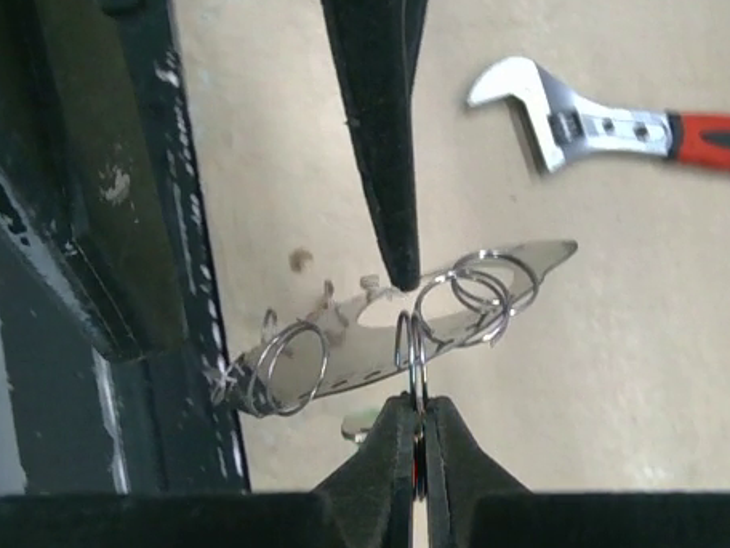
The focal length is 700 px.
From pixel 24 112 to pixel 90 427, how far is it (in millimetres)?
339

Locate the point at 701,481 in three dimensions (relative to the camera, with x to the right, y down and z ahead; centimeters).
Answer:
(20.4, 12.6, 40.4)

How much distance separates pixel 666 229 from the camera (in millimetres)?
406

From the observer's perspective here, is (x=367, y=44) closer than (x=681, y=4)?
Yes

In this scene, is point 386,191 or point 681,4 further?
point 681,4

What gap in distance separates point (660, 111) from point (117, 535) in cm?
43.4

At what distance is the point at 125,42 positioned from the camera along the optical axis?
396 mm

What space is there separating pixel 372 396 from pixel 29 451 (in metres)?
0.183

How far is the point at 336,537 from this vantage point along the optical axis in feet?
0.129

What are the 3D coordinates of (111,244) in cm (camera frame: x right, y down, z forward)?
(-3.3, -0.4, 9.5)

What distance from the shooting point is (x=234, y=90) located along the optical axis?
0.399 meters

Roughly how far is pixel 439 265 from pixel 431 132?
0.254 feet

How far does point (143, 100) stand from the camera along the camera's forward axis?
0.397 m

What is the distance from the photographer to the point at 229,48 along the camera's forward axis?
1.309 feet

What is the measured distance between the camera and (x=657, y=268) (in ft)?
1.331

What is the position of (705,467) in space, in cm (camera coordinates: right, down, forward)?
(20.6, 11.7, 40.5)

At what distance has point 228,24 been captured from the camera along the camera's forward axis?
399 millimetres

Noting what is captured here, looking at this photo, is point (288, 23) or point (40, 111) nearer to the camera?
point (40, 111)

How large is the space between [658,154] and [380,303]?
0.613 ft

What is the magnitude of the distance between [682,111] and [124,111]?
0.386 m

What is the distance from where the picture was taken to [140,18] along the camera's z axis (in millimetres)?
396
